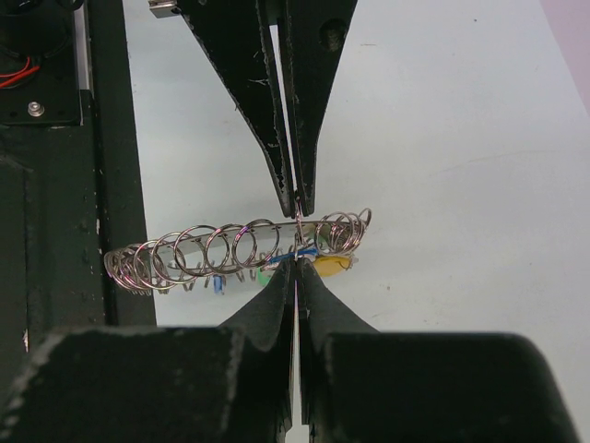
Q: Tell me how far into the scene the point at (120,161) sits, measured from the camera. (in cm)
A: approximately 37.5 cm
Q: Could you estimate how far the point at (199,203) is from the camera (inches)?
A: approximately 15.0 in
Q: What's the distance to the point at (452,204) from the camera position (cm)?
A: approximately 46.7 cm
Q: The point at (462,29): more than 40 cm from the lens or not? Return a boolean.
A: true
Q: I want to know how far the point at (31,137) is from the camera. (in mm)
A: approximately 354 mm
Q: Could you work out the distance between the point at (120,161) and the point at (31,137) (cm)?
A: approximately 8.4 cm
